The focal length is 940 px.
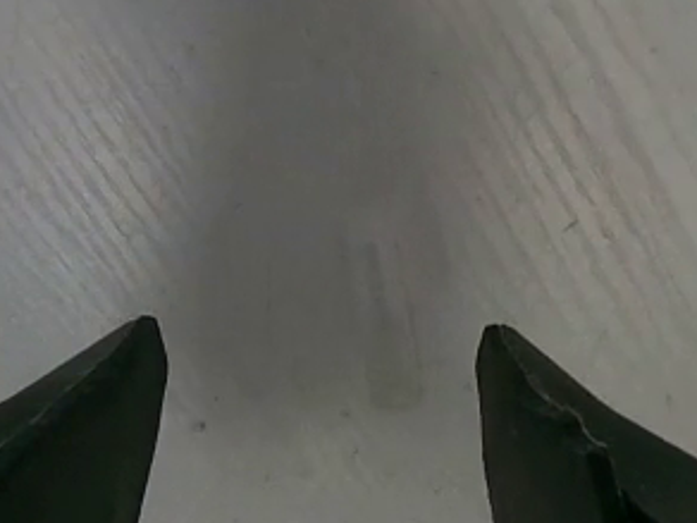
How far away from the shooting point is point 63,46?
0.519 ft

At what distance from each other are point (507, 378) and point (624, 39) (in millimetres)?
70

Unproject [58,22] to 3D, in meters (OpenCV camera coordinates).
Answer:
(-0.049, -0.040, 0.157)

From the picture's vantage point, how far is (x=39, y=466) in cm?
9.1

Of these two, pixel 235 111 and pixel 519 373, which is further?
pixel 235 111

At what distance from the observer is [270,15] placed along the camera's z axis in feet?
0.513

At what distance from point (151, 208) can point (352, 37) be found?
0.047 m

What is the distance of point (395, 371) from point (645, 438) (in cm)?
8.4

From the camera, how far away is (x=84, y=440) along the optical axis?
10.6 centimetres

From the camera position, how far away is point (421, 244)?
170 millimetres

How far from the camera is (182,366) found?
17.8 cm

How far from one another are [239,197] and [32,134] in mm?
38

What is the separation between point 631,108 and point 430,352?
0.057 m

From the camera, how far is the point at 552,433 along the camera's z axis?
9.6cm

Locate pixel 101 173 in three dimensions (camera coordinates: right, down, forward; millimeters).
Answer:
(-44, -16, 166)

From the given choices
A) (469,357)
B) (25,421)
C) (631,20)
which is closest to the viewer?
(25,421)

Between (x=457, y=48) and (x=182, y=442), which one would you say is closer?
(x=457, y=48)

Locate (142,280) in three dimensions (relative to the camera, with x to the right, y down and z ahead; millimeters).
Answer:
(-38, 3, 172)

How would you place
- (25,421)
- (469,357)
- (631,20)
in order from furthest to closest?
(469,357), (631,20), (25,421)

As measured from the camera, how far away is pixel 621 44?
158 millimetres

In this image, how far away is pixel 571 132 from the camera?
0.536ft

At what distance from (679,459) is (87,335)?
0.386 feet

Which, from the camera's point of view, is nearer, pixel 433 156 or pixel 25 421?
pixel 25 421
